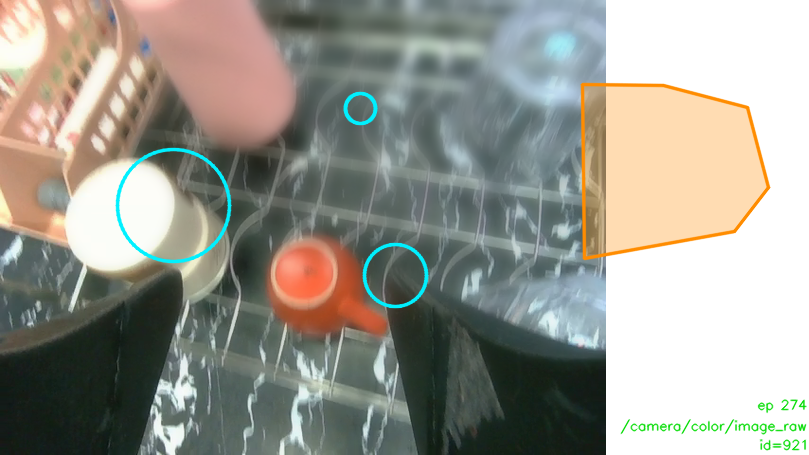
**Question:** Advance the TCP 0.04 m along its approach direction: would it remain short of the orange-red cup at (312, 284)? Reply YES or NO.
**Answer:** NO

